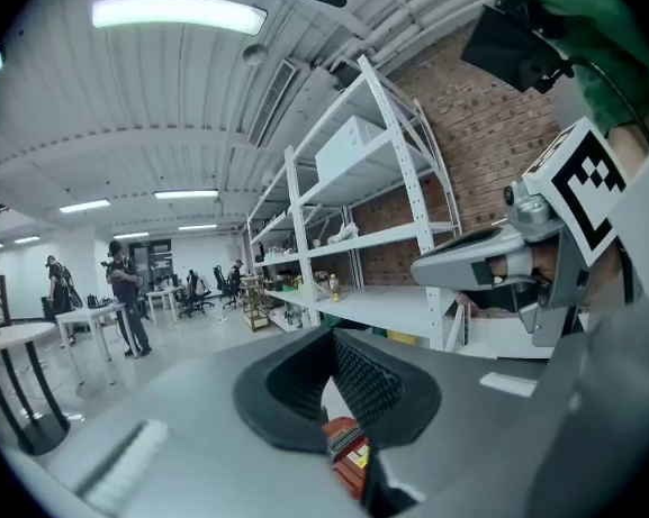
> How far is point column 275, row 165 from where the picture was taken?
about 3.07 meters
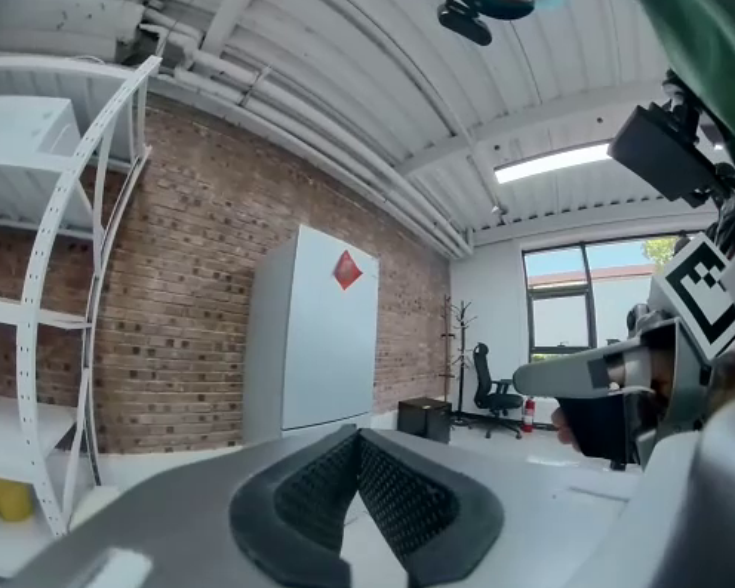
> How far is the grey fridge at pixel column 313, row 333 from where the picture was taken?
about 0.88 meters
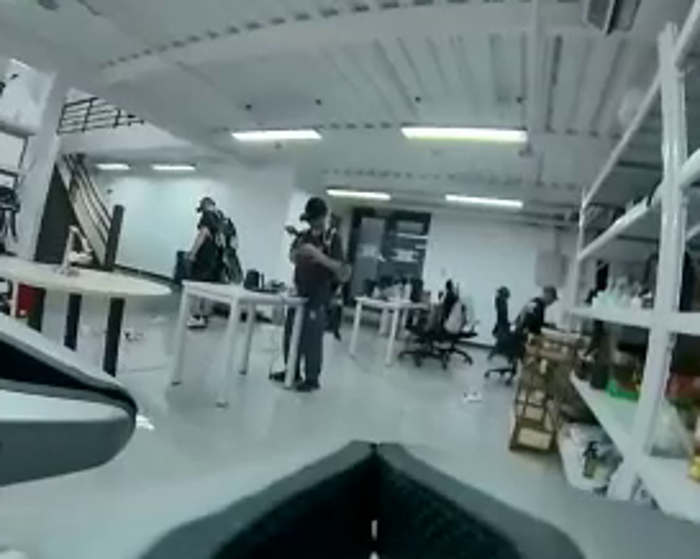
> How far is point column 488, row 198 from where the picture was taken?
about 4.72 meters
